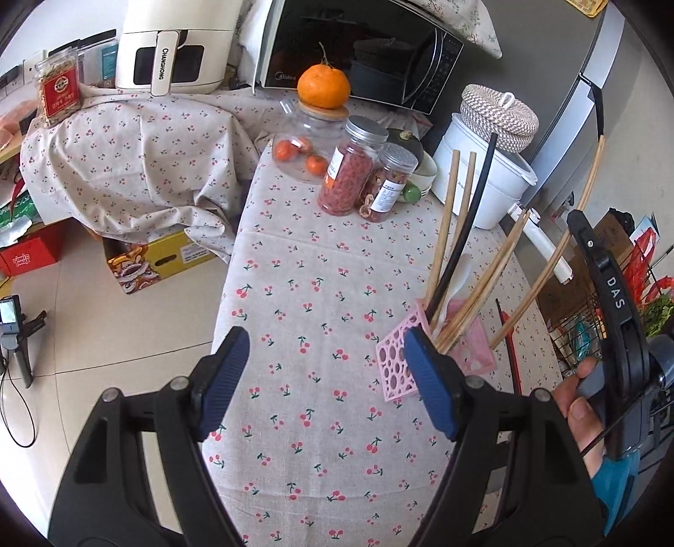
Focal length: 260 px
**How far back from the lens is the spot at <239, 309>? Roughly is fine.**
around 26 centimeters

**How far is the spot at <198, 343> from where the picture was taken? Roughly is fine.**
around 51 centimeters

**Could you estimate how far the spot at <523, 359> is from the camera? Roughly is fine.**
around 32 centimeters

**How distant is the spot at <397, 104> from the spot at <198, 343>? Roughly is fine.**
around 73 centimeters

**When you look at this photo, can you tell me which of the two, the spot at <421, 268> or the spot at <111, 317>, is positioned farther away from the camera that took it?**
the spot at <111, 317>

